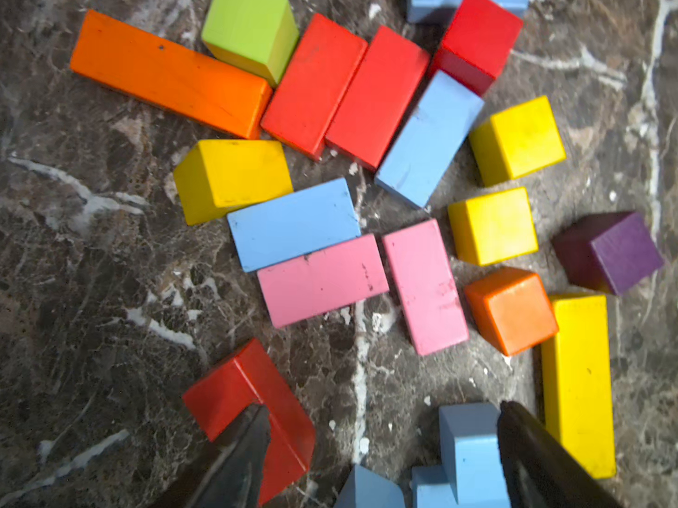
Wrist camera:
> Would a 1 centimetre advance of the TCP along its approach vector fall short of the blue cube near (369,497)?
yes
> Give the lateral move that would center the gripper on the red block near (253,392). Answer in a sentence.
Relative to the jaws, the side-to-side position of the red block near (253,392) is 5.5 centimetres left.
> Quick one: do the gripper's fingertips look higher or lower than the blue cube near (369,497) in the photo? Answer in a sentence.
In the photo, the gripper's fingertips appear higher than the blue cube near (369,497).
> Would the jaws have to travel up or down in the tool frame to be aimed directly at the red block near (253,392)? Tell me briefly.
The gripper should go down.
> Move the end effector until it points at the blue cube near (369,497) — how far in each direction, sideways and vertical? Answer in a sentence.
Getting the TCP in line with the blue cube near (369,497) takes 0.4 centimetres left and 8.6 centimetres down.
